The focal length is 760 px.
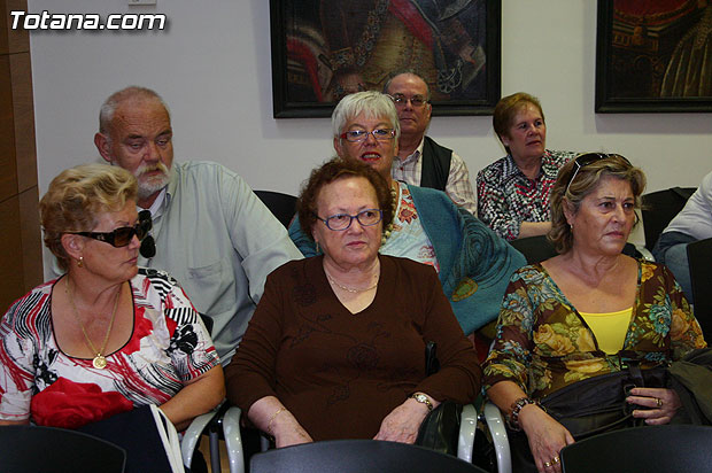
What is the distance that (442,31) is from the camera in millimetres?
4391

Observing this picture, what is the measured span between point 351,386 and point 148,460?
24.9 inches

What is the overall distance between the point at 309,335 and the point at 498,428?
1.97 ft

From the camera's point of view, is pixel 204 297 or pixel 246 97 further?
pixel 246 97

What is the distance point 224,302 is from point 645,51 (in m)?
3.05

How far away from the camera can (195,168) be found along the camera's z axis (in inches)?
108

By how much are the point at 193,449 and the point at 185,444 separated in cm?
2

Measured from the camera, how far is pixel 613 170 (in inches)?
90.8

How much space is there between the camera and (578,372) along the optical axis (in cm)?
221

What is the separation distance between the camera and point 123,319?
6.79ft

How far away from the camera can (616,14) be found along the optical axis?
14.2 ft

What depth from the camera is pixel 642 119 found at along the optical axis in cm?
450

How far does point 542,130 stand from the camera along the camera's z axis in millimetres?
3779

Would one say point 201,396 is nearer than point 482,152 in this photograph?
Yes

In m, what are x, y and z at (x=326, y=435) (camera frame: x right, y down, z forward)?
(-0.08, 0.55, 2.09)

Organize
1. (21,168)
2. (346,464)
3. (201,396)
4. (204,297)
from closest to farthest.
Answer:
(346,464)
(201,396)
(204,297)
(21,168)

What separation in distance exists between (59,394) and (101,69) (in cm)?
307

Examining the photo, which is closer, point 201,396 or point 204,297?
point 201,396

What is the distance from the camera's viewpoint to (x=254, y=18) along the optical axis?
4.46m

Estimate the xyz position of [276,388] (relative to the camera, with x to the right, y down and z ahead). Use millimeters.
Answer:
(-235, 448, 2229)

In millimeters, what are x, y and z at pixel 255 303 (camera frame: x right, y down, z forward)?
(-350, 234, 2639)

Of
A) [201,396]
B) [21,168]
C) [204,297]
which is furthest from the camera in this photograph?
[21,168]

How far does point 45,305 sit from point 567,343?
4.83 feet
